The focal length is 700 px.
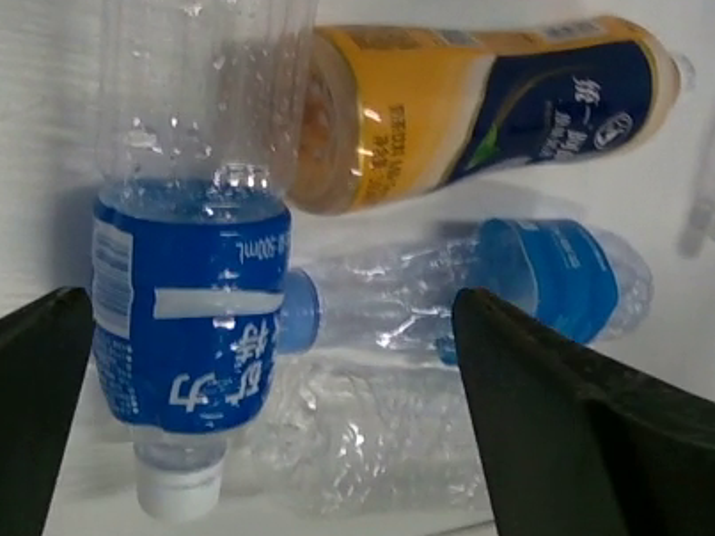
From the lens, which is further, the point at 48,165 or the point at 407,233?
the point at 407,233

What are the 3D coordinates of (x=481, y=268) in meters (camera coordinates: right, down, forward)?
(0.055, 0.000, 0.320)

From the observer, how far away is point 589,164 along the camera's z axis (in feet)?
1.26

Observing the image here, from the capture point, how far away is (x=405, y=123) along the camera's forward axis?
22.1 cm

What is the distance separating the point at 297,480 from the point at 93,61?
207 millimetres

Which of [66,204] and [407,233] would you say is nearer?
[66,204]

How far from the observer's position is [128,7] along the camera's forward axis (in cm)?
21.3

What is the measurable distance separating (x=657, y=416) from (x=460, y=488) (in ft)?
1.10

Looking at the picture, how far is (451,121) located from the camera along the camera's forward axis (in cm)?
23.3

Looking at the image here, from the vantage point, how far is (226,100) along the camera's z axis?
22.0cm

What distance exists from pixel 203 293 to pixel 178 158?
0.05 metres

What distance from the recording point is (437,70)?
0.752 feet

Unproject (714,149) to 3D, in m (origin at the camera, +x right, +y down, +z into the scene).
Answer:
(0.224, -0.075, 0.453)

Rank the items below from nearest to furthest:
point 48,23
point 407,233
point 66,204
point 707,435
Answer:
point 707,435, point 48,23, point 66,204, point 407,233

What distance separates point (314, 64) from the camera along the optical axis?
0.23 meters

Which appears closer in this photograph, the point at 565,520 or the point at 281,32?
the point at 565,520

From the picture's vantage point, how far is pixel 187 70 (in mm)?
217

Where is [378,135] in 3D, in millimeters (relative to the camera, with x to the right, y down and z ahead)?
(6, -42, 218)

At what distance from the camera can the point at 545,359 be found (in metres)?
0.10

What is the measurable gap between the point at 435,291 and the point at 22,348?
0.759ft

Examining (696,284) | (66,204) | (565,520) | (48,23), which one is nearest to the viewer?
(565,520)

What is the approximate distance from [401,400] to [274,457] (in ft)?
0.24

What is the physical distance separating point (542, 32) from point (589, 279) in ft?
0.37
